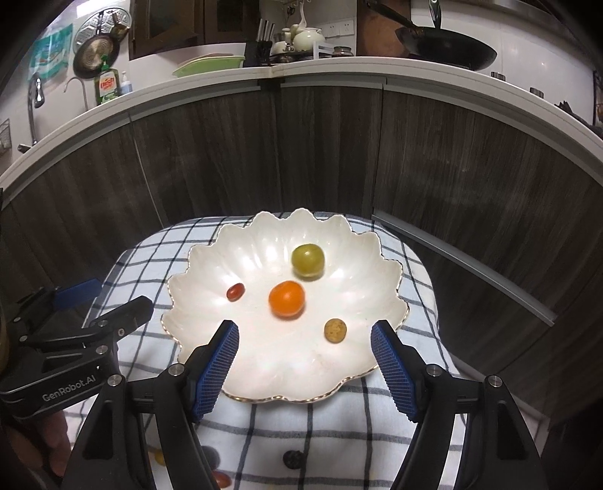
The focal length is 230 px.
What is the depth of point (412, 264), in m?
0.36
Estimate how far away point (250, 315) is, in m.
0.29
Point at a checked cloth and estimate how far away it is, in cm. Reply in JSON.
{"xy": [339, 434], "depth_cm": 18.2}
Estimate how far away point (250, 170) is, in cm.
70.6
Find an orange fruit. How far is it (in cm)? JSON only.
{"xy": [286, 299], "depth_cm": 26.5}
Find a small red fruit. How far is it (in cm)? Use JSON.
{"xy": [236, 291], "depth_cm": 30.8}
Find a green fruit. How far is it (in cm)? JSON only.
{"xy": [308, 260], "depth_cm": 31.2}
